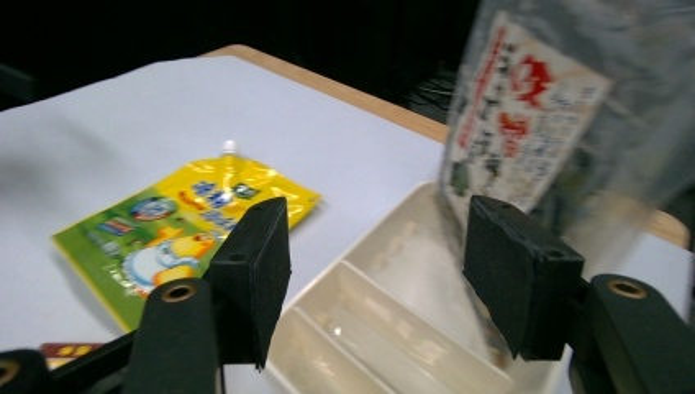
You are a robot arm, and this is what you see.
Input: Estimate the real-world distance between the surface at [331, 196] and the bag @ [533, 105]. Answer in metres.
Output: The surface at [331, 196] and the bag @ [533, 105] sit about 0.245 metres from each other.
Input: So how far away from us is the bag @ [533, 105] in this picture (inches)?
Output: From where the picture was taken, the bag @ [533, 105] is about 6.5 inches away.
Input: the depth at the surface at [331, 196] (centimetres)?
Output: The surface at [331, 196] sits 38.4 centimetres from the camera.
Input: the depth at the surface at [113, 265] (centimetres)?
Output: The depth of the surface at [113, 265] is 28.4 centimetres.
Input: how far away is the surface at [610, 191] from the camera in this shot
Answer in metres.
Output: The surface at [610, 191] appears at a camera distance of 0.129 metres.
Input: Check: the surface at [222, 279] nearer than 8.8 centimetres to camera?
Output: Yes
